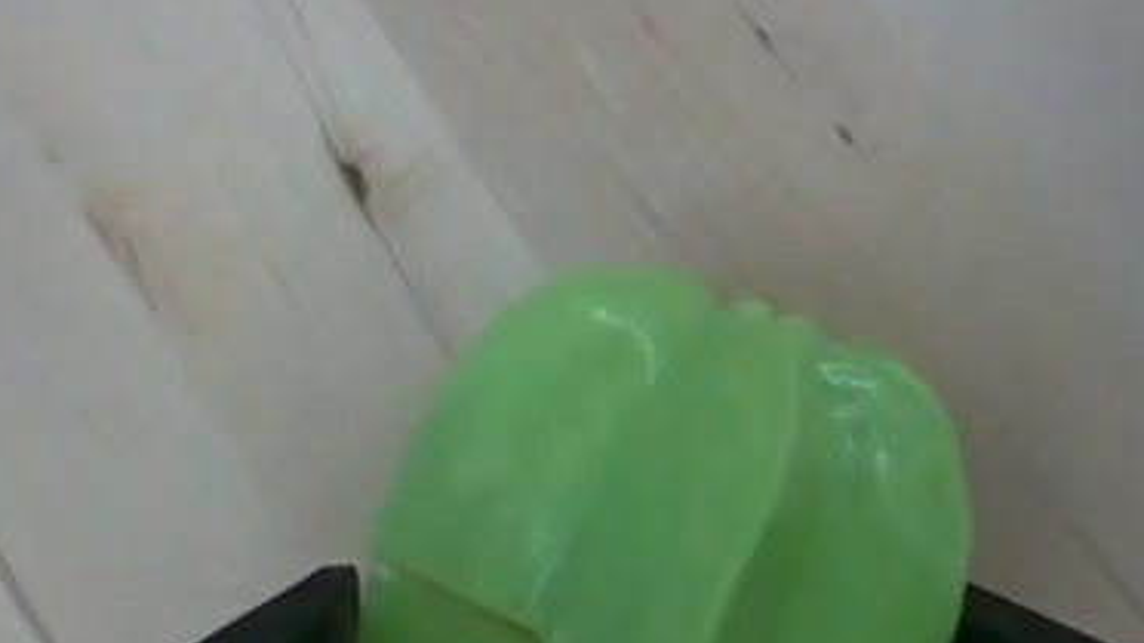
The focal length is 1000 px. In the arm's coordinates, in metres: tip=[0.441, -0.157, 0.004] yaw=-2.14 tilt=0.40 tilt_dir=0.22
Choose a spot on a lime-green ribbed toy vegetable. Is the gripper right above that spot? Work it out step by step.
Lime-green ribbed toy vegetable: at (662, 616)
Spot straight below the gripper: (609, 606)
Error right in the image ≈ 0.009 m
Error up in the image ≈ 0.005 m
Image right, in the arm's axes = (cos(yaw), sin(yaw)) = (cos(-2.14), sin(-2.14)) = (-0.539, -0.842)
Image up, in the arm's axes = (-sin(yaw), cos(yaw)) = (0.842, -0.539)
Move = error right · image right + error up · image up = 0.009 · (-0.539, -0.842) + 0.005 · (0.842, -0.539) = (-0.001, -0.010) m
New position = tip + move = (0.441, -0.157) + (-0.001, -0.010) = (0.440, -0.167) m
Distance to move = √((-0.001)² + (-0.010)²) = 0.010 m
Lined up (within 0.02 m)? 0.010 < 0.02, so yes
